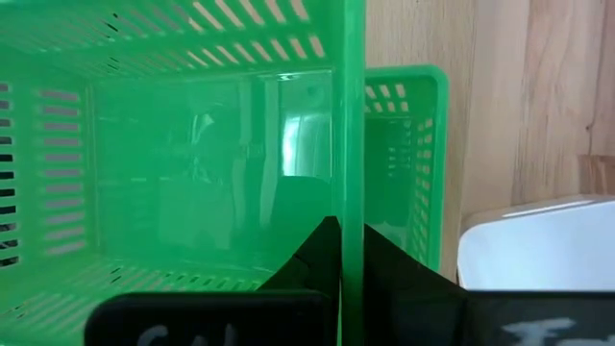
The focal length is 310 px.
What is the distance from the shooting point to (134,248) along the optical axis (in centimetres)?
23.2

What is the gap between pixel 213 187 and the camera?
8.33 inches

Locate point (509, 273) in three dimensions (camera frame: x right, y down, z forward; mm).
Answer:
(156, 76, 241)

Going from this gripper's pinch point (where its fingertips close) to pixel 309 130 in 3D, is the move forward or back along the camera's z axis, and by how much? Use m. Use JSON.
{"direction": "forward", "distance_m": 0.083}

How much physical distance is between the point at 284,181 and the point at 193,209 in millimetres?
70

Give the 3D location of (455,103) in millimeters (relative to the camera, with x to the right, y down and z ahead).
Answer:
(142, -72, 305)

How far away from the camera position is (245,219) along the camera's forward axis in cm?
20.8

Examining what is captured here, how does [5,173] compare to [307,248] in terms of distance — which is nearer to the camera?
[307,248]

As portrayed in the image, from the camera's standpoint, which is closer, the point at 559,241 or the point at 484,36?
the point at 559,241

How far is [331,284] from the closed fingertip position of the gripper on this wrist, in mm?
48

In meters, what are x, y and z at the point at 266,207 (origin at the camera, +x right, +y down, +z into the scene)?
(-0.029, 0.020, 0.204)

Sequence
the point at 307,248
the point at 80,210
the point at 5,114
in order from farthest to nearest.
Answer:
the point at 80,210, the point at 5,114, the point at 307,248

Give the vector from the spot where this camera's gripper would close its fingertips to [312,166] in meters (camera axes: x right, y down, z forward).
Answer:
(-0.009, -0.025, 0.085)

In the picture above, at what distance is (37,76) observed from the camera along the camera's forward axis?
0.201 m

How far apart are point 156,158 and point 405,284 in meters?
0.207

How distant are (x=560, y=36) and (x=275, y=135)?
272mm

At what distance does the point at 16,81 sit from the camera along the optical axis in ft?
0.631

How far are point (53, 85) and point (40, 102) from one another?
15 mm

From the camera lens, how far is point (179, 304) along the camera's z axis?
0.035 metres

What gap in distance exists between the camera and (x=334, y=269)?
69 mm

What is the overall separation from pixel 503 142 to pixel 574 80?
0.075m

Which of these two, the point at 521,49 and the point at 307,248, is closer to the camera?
the point at 307,248

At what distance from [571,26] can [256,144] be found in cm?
29.2

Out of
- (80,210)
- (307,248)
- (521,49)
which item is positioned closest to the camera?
(307,248)

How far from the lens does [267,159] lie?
0.660 feet

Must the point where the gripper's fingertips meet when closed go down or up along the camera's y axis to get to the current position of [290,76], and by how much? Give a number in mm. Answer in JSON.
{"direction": "up", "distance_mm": 81}

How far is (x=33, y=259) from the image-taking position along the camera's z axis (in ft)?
0.675
